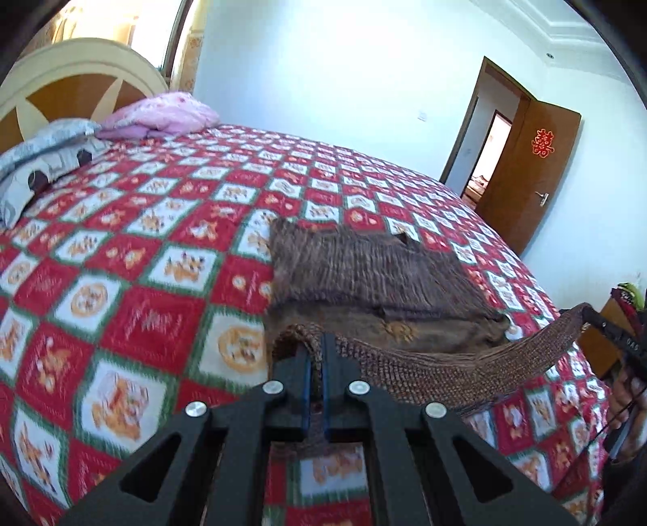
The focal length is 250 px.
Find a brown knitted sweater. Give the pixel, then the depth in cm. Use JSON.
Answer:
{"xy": [364, 274], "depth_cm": 34.2}

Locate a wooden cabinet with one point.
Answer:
(607, 343)

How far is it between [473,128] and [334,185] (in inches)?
158.93

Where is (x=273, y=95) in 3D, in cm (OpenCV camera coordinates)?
(-36.9, -153.9, 167.4)

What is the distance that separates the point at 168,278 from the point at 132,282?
0.046 metres

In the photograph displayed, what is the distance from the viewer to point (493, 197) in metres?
2.178

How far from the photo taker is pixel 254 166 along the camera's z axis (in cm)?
61.0

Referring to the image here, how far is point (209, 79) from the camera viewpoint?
1.500 meters

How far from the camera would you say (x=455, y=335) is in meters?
0.290

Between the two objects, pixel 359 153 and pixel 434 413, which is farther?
pixel 359 153

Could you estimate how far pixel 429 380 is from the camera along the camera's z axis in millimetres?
152

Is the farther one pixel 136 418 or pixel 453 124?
pixel 453 124

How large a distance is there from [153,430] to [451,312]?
384 mm

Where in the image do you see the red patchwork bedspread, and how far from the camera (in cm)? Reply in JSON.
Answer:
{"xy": [153, 323], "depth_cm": 19.7}

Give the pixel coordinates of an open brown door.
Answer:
(529, 169)

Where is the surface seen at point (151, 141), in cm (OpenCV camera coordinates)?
(-61.9, -50.1, 66.7)

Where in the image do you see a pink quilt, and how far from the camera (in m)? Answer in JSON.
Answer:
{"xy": [161, 115], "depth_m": 0.718}

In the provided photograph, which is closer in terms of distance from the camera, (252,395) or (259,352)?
(252,395)

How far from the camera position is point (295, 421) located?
0.064 meters

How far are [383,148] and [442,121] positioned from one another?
674 millimetres

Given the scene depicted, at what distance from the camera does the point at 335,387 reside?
78mm

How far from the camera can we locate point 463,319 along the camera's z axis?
322mm
